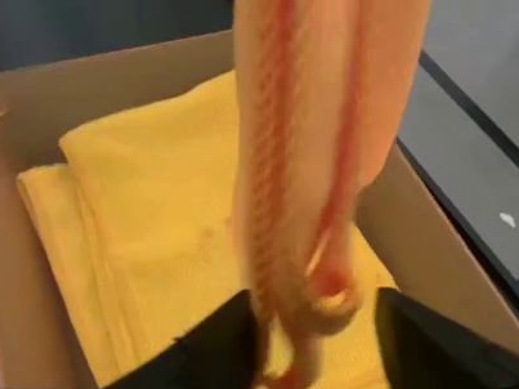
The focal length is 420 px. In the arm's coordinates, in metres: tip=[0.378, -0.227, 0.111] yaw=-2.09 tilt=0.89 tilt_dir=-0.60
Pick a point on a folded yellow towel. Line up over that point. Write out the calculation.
Folded yellow towel: pixel (157, 220)
Spot straight below the gripper: (316, 304)
Gap right in the picture ≈ -0.063 m
Gap up in the picture ≈ 0.077 m
Picture right, in the arm's axes = (cos(yaw), sin(yaw)) = (cos(-2.09), sin(-2.09)) = (-0.496, -0.868)
Picture up, in the arm's axes = (-sin(yaw), cos(yaw)) = (0.868, -0.496)
Move = gap right * picture right + gap up * picture up = -0.063 * (-0.496, -0.868) + 0.077 * (0.868, -0.496) = (0.098, 0.016) m
Goal = tip + move = (0.378, -0.227) + (0.098, 0.016) = (0.476, -0.211) m
Distance to move = sqrt(0.098^2 + 0.016^2) = 0.099 m
Lined up before the move (within 0.02 m)? 0.099 >= 0.02, so no
